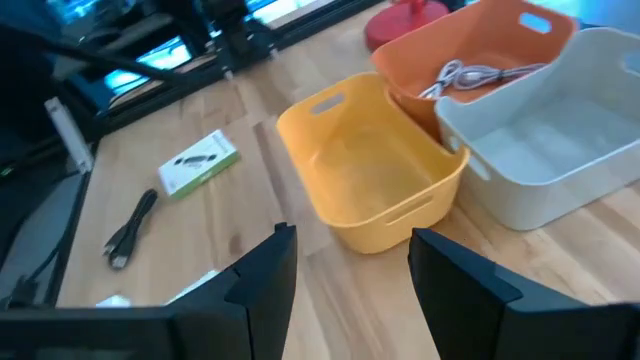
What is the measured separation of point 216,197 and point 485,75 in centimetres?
39.3

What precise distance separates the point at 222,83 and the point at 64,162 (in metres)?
0.361

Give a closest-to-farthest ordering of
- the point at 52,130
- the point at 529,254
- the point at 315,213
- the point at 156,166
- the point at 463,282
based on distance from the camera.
the point at 463,282
the point at 529,254
the point at 315,213
the point at 156,166
the point at 52,130

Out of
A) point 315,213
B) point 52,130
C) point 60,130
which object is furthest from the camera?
point 52,130

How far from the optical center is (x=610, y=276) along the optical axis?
0.821 ft

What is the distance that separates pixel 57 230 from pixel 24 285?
127mm

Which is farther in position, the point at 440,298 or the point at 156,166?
the point at 156,166

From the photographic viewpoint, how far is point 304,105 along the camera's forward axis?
394mm

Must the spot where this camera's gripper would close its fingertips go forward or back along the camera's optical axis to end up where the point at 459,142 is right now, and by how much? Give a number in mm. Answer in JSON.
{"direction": "forward", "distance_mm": 182}

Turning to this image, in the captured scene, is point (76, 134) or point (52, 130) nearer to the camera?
point (76, 134)

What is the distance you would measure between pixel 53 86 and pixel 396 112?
635 millimetres

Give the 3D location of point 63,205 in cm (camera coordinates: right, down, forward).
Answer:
(-44.6, 4.0, 54.4)

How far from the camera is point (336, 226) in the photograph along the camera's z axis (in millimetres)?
267

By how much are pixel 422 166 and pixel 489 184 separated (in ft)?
0.316

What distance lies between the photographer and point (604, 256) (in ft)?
0.853

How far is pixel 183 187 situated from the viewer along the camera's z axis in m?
0.461

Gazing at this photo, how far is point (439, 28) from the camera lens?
429 millimetres

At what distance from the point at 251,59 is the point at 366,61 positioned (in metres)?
0.256

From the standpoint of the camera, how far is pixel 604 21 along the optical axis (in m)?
0.430

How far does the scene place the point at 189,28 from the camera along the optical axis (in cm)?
93.7

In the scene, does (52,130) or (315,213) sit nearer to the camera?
(315,213)

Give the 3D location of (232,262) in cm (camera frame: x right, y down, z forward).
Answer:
(-10.7, 9.2, 36.8)

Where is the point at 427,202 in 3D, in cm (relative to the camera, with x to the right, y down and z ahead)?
(8.6, 1.8, 27.7)

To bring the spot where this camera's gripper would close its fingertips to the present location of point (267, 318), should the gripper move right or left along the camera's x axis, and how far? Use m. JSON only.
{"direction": "left", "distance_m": 0.023}

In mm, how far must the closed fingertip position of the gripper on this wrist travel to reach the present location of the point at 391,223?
172

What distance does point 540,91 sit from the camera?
35.7 centimetres

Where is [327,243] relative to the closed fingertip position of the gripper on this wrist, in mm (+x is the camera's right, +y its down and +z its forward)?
(-9, 47, 237)
